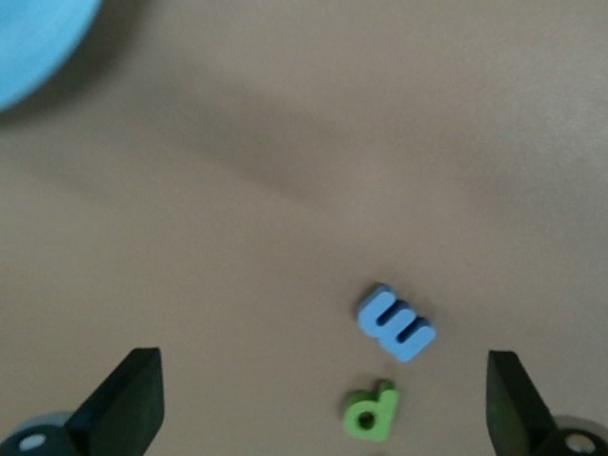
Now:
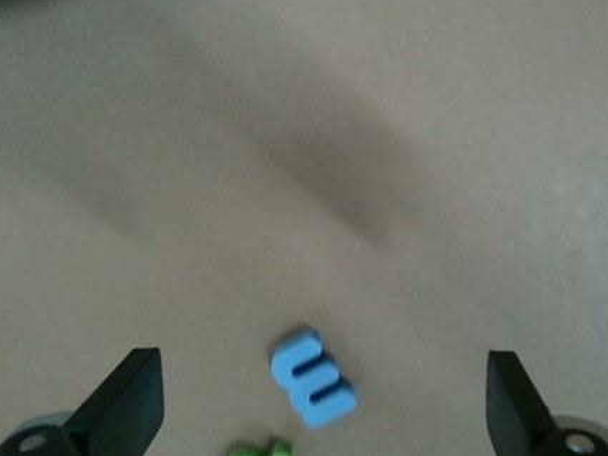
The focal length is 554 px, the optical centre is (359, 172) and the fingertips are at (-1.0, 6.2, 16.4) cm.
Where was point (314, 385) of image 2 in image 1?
[397, 328]
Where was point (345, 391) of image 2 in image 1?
[424, 326]
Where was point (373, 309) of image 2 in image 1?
[428, 254]
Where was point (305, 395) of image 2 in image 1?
[392, 338]
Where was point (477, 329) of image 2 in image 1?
[517, 247]
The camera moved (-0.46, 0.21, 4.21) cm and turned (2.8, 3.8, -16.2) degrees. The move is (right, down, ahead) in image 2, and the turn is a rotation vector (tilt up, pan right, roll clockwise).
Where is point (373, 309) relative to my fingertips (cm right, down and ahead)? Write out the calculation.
In image 1: (428, 254)
Lens distortion: small, but the point shifts too little to triangulate reliably
Depth by eye ≈ 22.4 cm
Right of the camera = (x - centre x) * depth / focal length = (373 - 359) * 22.4 / 554 = 0.6 cm
Down from the camera = (y - centre y) * depth / focal length = (309 - 172) * 22.4 / 554 = 5.5 cm
From the fingertips = (right, down, depth) - fingertips = (0.6, 5.5, 22.4) - (-1.0, 6.2, 16.4) = (1.6, -0.7, 6.0) cm
If I closed now, would that point be between the fingertips? no
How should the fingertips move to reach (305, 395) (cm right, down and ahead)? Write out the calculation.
In image 1: (392, 338)
Lens distortion: small
Corrected for the turn = (392, 338) rotated by (-2.8, -3.8, 16.2) degrees = (304, 365)
Disparity in y = 365 - 395 = -30 px
Pixels from centre = 365 - 172 = 193 px
Depth = (focal length * move down - pixels from centre * move ahead) / disparity = (554 * 0.21 - 193 * 4.21) / (-30) = (116.34 - 812.53) / (-30) = -696.19 / (-30) = 23.2 cm
Right of the camera = (x - centre x) * depth / focal length = (305 - 359) * 23.2 / 554 = -2.3 cm
Down from the camera = (y - centre y) * depth / focal length = (395 - 172) * 23.2 / 554 = 9.3 cm
From the fingertips = (right, down, depth) - fingertips = (-2.3, 9.3, 23.2) - (-1.0, 6.2, 16.4) = (-1.3, 3.1, 6.8) cm
If I closed now, would that point be between the fingertips? no
